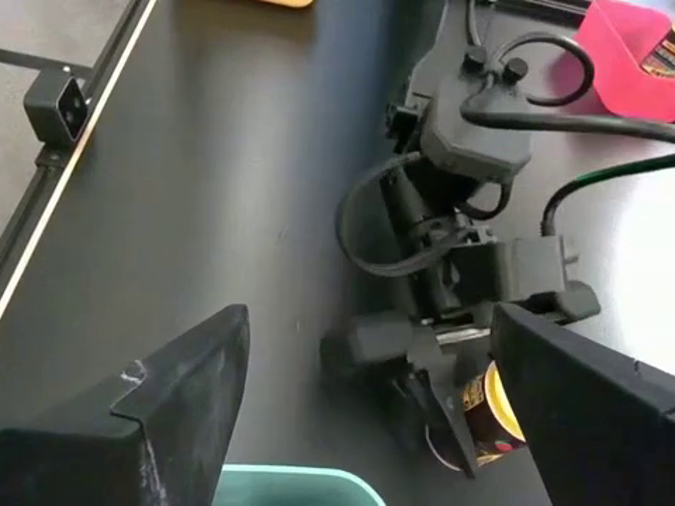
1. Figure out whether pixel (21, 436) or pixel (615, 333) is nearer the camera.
pixel (21, 436)
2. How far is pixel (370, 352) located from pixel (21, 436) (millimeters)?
230
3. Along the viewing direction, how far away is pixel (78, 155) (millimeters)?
405
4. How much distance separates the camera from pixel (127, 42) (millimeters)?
500
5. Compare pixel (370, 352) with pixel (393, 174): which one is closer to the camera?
pixel (370, 352)
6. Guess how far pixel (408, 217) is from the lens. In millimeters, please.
319
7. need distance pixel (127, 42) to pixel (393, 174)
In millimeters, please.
365
